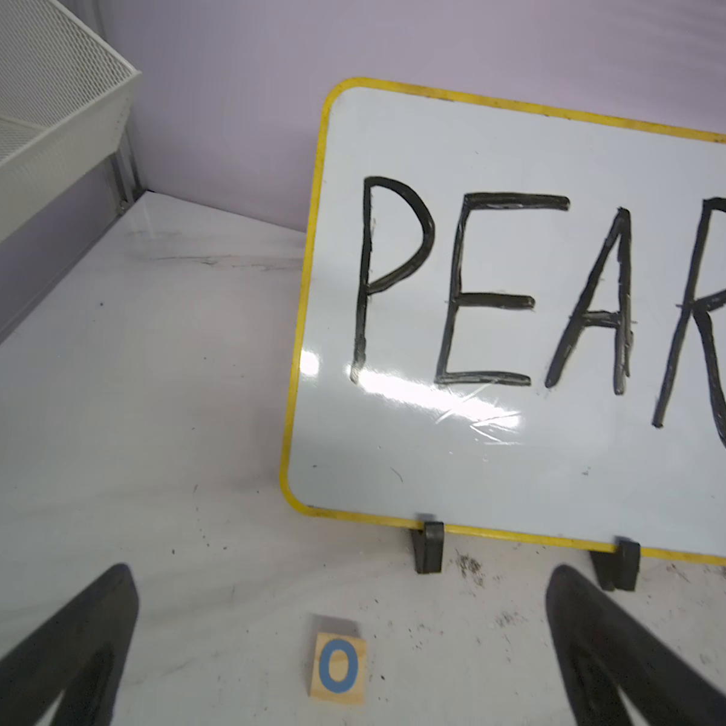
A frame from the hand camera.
With depth held fixed, what translation aligns the gripper with the block at [338, 682]? Answer in cm. Just the number. Positive means right and up.
[-0.5, -16.9]
From the fingertips, how far forward (along the gripper axis) is the block at [338, 682]? Answer in cm. Just the number.
6.6
Robot, is the whiteboard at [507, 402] under 10 centimetres from your finger tips?
no
